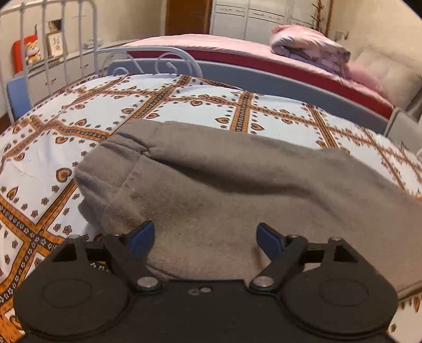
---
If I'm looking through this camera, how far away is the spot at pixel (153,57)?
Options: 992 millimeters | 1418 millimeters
992 millimeters
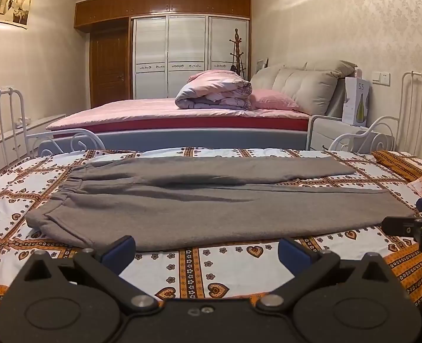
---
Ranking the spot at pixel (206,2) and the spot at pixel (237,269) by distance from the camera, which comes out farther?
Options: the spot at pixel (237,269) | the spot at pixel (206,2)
the spot at pixel (206,2)
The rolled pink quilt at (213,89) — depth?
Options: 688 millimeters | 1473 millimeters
1473 millimeters
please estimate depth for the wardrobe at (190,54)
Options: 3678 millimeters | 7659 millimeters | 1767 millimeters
3678 millimeters
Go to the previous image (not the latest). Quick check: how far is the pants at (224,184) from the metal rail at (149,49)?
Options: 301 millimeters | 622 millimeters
622 millimeters
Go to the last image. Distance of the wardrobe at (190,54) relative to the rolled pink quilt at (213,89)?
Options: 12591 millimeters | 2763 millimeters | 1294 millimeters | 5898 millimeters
2763 millimeters
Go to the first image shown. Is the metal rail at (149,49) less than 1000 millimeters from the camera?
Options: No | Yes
Yes
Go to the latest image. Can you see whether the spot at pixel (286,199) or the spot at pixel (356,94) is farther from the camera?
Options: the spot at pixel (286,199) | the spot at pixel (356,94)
the spot at pixel (356,94)
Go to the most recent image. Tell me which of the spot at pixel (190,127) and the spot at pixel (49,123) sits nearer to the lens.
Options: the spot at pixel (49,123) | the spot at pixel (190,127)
the spot at pixel (190,127)
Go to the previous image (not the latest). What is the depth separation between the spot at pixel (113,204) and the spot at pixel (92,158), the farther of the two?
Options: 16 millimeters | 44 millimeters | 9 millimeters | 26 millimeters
26 millimeters
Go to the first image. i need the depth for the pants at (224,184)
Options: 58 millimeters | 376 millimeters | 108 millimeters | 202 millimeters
202 millimeters
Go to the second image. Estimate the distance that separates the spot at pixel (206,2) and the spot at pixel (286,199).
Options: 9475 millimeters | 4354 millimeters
4354 millimeters
